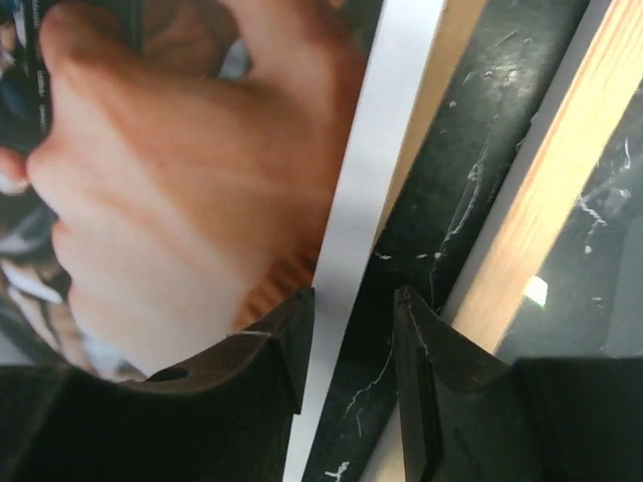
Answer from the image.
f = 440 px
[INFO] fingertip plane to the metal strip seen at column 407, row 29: 4 cm
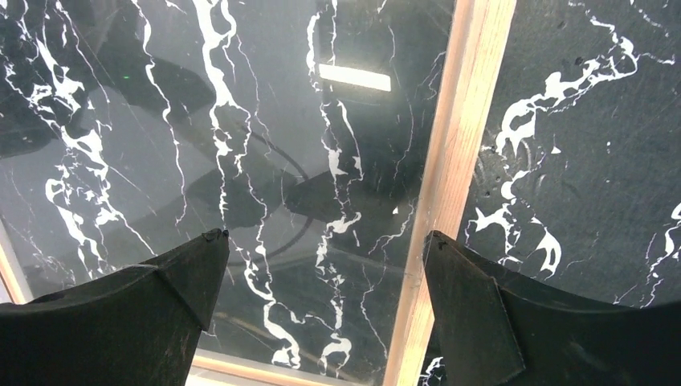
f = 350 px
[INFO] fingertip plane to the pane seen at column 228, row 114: 7 cm
